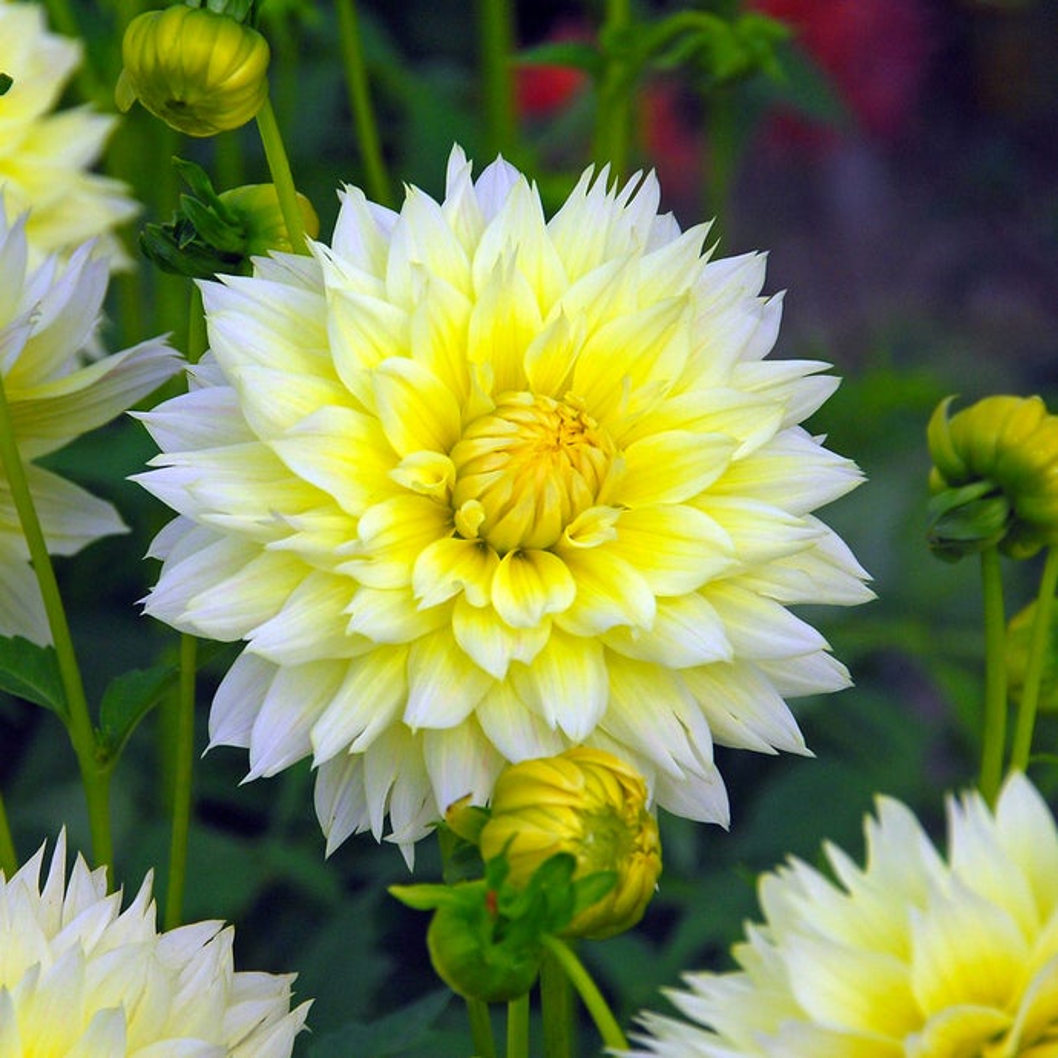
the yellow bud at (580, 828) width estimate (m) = 0.037
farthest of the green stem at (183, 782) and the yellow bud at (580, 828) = green stem
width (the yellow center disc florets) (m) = 0.032
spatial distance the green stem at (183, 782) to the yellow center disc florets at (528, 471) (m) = 0.106
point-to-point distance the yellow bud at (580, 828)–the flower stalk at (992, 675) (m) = 0.125
